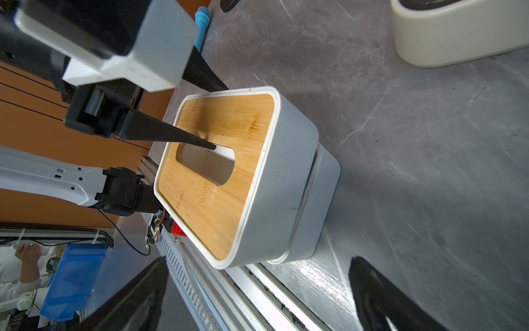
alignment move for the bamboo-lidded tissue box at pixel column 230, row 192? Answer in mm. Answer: Left 22 millimeters, up 7 millimeters.
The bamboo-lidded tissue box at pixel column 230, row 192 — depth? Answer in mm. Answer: 138 millimeters.
